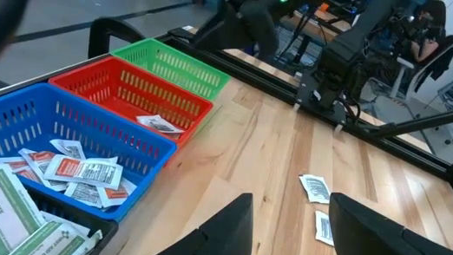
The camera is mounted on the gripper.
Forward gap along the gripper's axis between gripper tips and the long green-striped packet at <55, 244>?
To be level with the long green-striped packet at <55, 244>, the gripper must still advance 63mm.

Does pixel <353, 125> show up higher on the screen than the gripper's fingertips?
Yes.

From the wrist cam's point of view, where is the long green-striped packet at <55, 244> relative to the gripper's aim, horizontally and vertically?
Lining up the fingers on the long green-striped packet at <55, 244> means moving them 156mm to the left and 65mm down.

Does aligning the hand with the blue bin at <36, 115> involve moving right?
No

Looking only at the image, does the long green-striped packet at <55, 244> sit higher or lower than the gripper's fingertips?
The long green-striped packet at <55, 244> is lower in the image.

